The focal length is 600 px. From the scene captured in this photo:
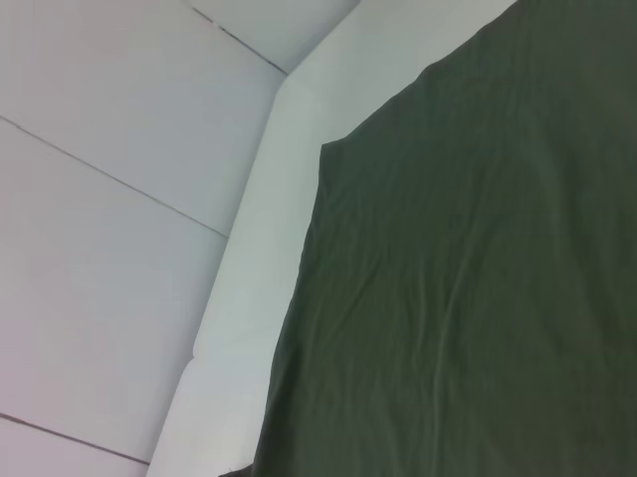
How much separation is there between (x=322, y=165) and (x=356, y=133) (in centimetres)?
7.3

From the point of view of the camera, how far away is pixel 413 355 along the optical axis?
1.564ft

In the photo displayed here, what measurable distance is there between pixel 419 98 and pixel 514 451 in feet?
1.410

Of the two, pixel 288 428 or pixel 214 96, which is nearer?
pixel 288 428

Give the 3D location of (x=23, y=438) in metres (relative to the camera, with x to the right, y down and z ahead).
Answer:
(-0.400, 0.263, 0.809)

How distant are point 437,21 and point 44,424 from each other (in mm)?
739

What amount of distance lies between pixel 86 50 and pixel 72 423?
59.4 cm

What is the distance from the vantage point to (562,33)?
0.515m

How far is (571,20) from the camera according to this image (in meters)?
0.513

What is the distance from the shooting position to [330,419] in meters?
0.529

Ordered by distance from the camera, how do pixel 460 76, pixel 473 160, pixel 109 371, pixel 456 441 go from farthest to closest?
pixel 109 371
pixel 460 76
pixel 473 160
pixel 456 441

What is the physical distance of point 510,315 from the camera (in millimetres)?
411

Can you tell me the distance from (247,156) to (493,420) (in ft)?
2.772

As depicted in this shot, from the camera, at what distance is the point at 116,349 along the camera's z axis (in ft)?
2.980

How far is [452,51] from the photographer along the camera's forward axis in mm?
670

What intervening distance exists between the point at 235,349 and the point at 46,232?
1.144 feet

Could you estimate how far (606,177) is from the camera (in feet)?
1.308

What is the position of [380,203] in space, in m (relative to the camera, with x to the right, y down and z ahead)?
(0.060, -0.041, 0.638)

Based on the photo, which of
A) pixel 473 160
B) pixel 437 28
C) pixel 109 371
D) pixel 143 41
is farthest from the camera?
pixel 143 41

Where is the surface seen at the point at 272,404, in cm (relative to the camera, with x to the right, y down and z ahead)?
(-5.2, 16.3, 60.1)

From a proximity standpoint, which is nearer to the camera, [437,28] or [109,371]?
[437,28]

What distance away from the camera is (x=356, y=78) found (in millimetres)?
881

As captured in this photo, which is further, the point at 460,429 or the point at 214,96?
the point at 214,96
